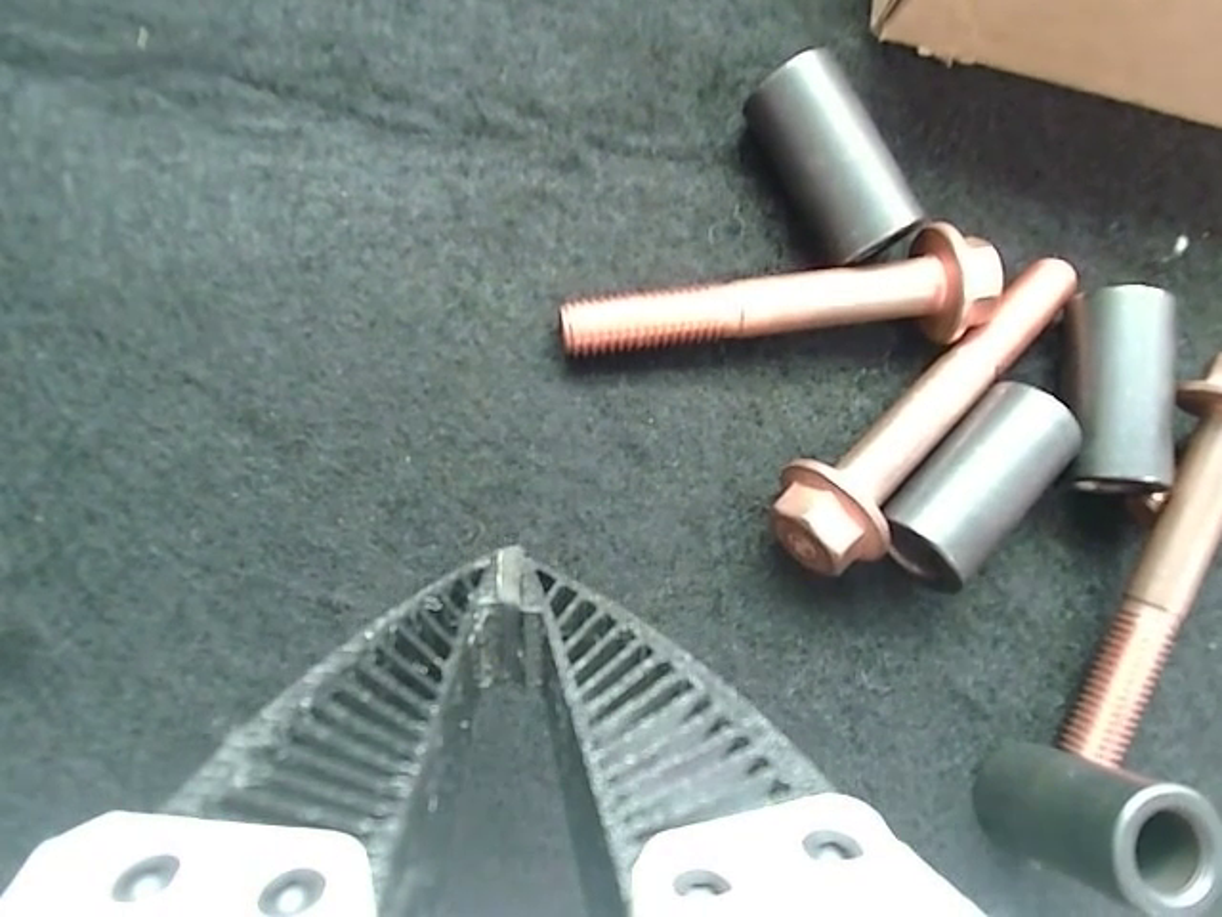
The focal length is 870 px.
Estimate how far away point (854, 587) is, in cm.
15.0
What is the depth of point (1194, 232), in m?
0.174
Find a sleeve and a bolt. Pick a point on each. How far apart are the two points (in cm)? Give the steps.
Sleeve: at (831, 130), depth ≈ 14.8 cm
Bolt: at (764, 308), depth ≈ 14.7 cm
Offset in the image plane ≈ 3.2 cm
Depth offset = 14.8 - 14.7 = 0.1 cm
Straight-line distance = √(offset in the image plane² + depth offset²) = √(3.2² + 0.1²) = 3.2 cm
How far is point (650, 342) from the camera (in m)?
0.146
